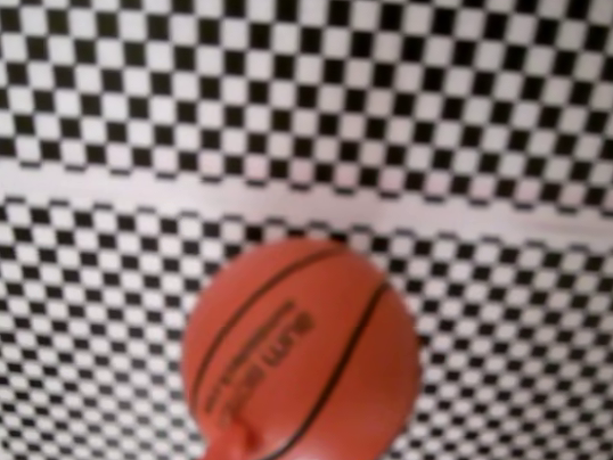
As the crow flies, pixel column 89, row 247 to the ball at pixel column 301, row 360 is 80 mm.
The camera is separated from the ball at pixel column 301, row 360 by 91 mm.
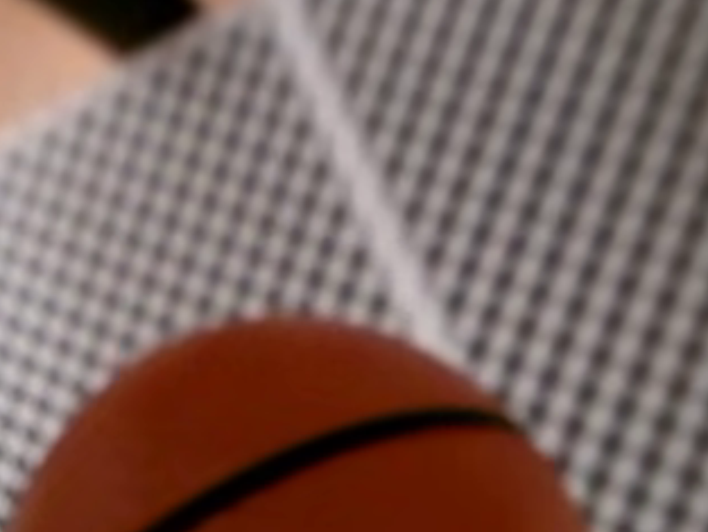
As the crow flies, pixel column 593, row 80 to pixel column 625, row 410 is 87 mm.
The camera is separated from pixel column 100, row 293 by 232 mm.
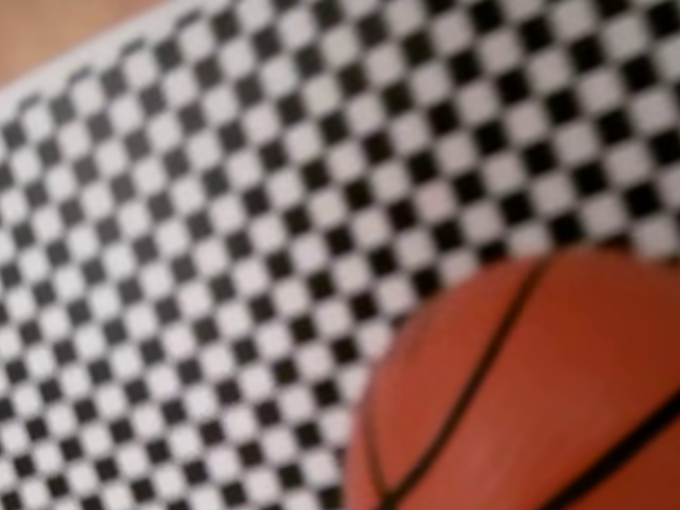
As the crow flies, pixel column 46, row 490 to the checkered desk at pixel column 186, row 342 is 48 mm.
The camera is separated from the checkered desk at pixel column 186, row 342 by 131 mm.
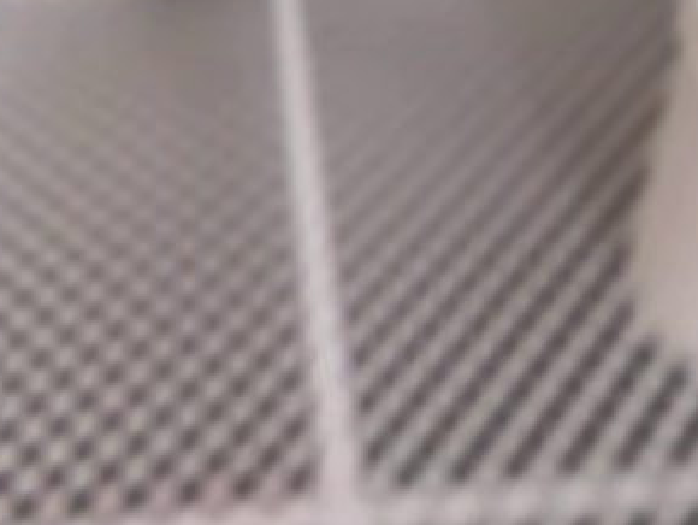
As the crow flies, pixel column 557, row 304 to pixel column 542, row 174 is 40 mm.
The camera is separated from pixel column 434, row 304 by 216 mm.
